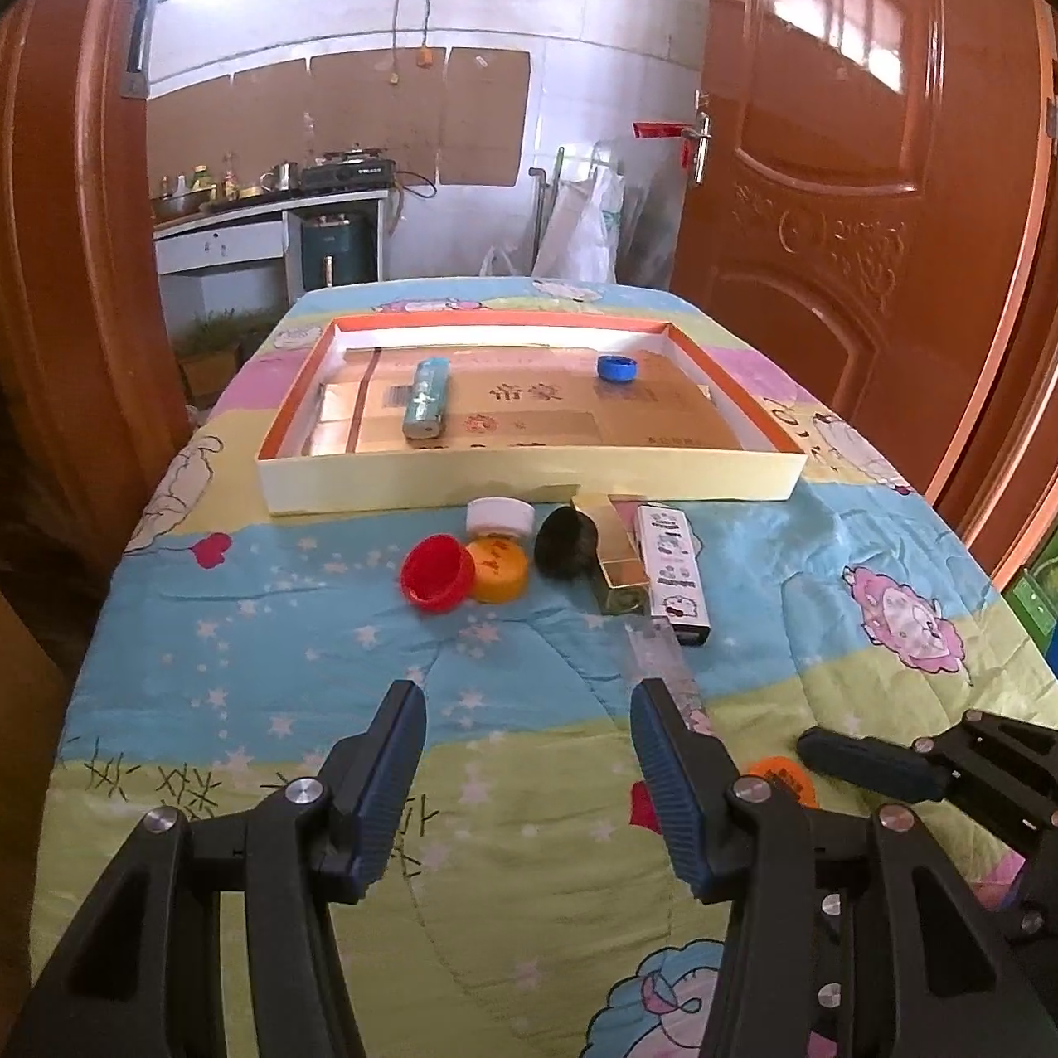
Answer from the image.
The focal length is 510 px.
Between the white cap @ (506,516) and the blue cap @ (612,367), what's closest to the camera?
The white cap
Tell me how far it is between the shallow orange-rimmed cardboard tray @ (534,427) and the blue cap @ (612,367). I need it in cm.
9 centimeters
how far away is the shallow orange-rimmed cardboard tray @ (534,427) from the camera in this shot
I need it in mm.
309 millimeters
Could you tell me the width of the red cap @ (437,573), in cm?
3 centimeters
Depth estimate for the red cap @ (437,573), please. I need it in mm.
205 millimeters
